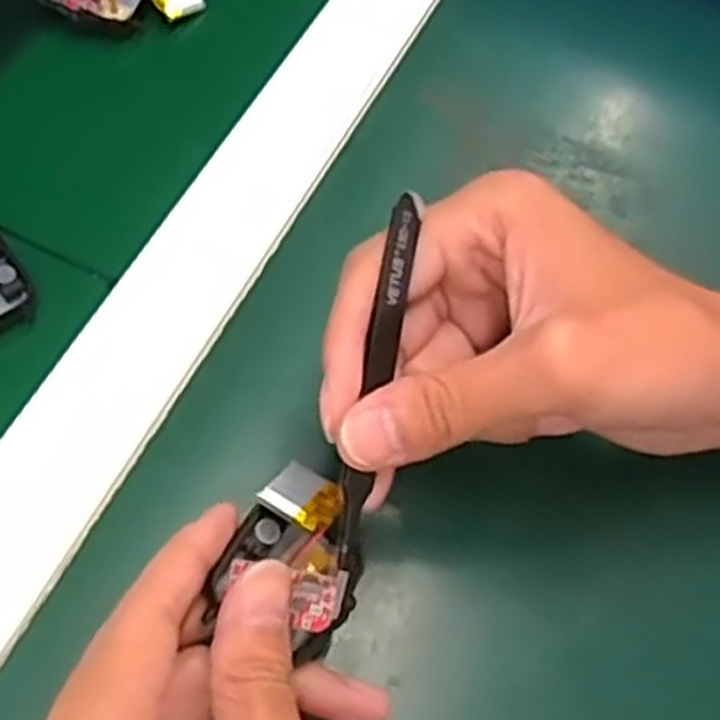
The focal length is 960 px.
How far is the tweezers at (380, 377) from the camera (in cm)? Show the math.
Edge pixels: (409, 191), (342, 567)
Real size parallel to the image plane ≈ 10.7 cm
Size in the image = √((409 - 342)² + (567 - 191)²) = 382 px
Depth = focal length × real size / size in the image = 960 × 10.7 / 382 = 26.9 cm
